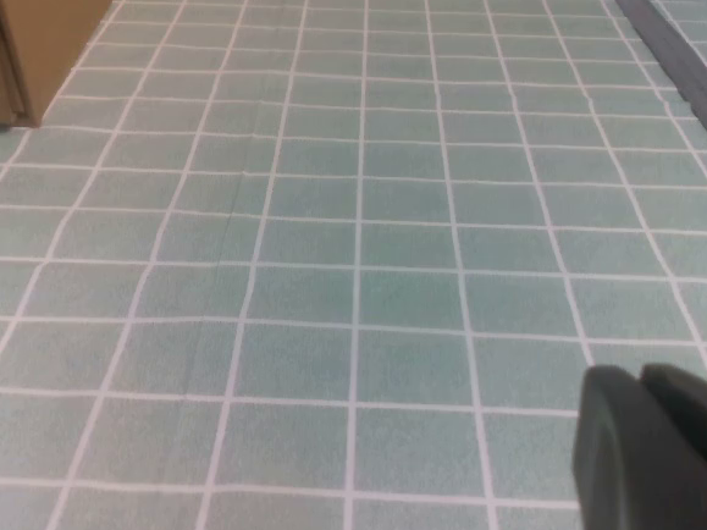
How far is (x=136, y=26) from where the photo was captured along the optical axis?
1.877 ft

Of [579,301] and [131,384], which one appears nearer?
[131,384]

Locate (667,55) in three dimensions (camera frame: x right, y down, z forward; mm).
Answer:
(228, -153, 546)

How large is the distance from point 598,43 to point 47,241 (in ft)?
1.367

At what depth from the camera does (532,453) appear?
271mm

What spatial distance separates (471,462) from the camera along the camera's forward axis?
10.52 inches

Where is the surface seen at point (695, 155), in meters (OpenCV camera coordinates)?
(0.200, -0.064, 0.437)

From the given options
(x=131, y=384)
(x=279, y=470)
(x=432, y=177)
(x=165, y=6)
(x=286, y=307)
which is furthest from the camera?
(x=165, y=6)

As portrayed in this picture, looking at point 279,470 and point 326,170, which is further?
point 326,170

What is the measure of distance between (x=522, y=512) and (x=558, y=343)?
0.283 ft

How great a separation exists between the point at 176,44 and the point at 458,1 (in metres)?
0.237

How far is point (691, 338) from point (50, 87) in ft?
1.314

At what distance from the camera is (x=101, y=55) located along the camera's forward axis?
531 millimetres

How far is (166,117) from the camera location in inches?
18.21

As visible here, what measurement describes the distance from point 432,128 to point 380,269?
0.141 m

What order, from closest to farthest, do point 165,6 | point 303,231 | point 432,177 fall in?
1. point 303,231
2. point 432,177
3. point 165,6

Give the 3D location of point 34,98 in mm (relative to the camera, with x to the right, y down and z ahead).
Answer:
(-192, -101, 450)

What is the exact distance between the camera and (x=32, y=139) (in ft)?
1.439

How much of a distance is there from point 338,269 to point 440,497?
0.129 m

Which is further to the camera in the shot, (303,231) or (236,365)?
(303,231)

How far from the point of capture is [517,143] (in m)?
0.445

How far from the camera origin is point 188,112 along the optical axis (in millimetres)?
469

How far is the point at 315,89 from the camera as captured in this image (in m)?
0.496
